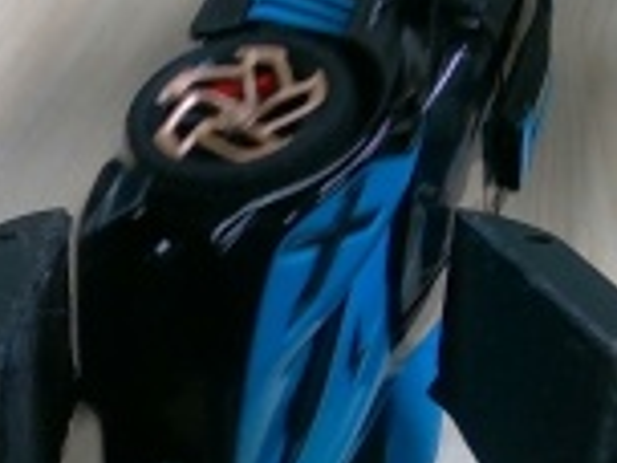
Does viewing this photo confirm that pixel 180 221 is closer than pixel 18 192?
Yes

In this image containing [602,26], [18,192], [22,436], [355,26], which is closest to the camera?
[22,436]

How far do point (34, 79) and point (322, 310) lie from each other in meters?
0.10

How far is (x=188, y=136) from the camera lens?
0.09 meters

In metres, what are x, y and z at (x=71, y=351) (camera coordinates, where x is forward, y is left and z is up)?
(0.090, 0.025, -0.013)

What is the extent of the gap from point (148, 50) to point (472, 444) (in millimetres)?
112

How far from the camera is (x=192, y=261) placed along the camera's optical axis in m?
0.08

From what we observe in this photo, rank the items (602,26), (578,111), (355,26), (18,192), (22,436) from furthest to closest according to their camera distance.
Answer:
(602,26), (578,111), (18,192), (355,26), (22,436)

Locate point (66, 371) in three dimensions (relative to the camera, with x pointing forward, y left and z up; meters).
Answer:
(0.090, 0.025, -0.015)

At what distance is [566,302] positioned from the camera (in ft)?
0.26

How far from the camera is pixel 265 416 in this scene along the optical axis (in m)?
0.09

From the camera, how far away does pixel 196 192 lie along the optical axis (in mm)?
83

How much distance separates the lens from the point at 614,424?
7.2cm

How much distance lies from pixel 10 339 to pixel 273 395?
28mm

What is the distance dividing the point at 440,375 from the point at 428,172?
0.02 m

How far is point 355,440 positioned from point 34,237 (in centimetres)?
3.9

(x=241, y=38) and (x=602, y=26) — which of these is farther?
(x=602, y=26)

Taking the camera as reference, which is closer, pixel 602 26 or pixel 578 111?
pixel 578 111

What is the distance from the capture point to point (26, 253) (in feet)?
0.27

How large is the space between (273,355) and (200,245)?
1.3 centimetres

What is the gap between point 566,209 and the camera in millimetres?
178

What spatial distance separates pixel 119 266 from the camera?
85 millimetres

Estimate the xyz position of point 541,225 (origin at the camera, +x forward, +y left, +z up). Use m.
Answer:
(0.174, -0.043, 0.001)
